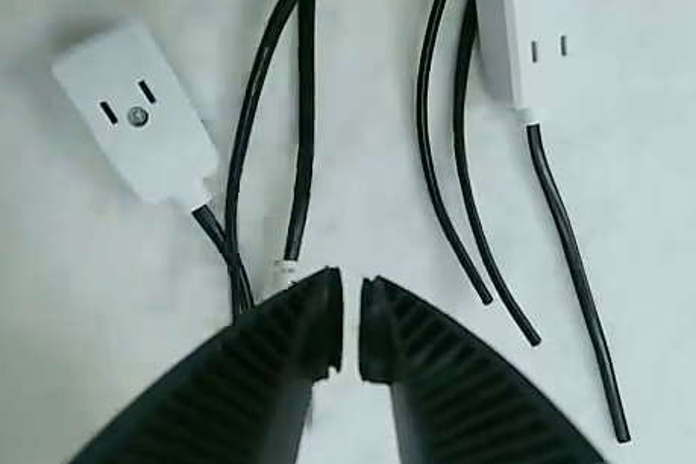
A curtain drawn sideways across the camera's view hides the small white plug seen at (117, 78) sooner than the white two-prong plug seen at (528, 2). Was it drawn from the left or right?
Left
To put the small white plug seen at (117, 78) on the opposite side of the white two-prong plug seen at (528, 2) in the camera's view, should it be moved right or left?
Right
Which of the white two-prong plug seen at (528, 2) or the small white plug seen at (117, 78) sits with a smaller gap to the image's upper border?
The white two-prong plug
